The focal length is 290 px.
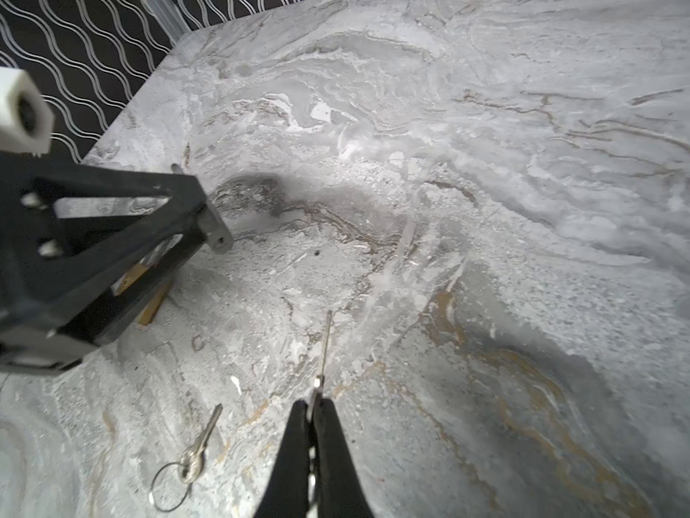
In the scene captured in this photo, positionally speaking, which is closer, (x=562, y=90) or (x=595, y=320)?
(x=595, y=320)

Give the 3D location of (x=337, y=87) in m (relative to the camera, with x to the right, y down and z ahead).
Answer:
(-0.010, -0.169, 0.302)

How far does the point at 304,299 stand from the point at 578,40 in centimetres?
26.5

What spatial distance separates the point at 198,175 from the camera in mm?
317

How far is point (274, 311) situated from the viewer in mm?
208

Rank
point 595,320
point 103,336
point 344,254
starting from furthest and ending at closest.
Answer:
point 344,254 > point 595,320 > point 103,336

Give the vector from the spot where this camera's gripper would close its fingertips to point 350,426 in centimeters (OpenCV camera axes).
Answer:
(1.4, 3.8, 6.8)

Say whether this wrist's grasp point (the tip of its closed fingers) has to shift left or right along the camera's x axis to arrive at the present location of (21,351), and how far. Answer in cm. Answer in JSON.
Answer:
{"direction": "left", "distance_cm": 10.9}

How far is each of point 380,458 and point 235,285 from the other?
0.15 m

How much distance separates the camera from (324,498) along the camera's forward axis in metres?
0.06

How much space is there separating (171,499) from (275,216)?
197 millimetres

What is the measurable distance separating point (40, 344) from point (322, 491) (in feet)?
0.39

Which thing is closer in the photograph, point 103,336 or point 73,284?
point 73,284

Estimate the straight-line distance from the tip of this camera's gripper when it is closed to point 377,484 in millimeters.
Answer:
82

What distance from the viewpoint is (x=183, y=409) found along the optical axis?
19.6 cm

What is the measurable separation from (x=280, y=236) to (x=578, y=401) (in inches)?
7.83

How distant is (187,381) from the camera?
0.672ft

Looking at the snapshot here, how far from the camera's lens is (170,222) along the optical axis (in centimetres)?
12.3

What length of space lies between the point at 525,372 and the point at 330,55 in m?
0.34

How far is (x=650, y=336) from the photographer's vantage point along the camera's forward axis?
14.5cm

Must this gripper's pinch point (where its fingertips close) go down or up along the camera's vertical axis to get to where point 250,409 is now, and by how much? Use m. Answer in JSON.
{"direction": "down", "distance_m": 0.043}

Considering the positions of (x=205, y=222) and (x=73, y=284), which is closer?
(x=73, y=284)

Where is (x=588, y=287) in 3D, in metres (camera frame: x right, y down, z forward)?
(0.119, 0.013, 0.159)

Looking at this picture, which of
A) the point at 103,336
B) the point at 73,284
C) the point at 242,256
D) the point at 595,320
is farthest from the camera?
the point at 242,256

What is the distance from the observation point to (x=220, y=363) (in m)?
0.20

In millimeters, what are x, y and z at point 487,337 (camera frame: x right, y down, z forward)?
(73, 38, 163)

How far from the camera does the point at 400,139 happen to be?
0.794ft
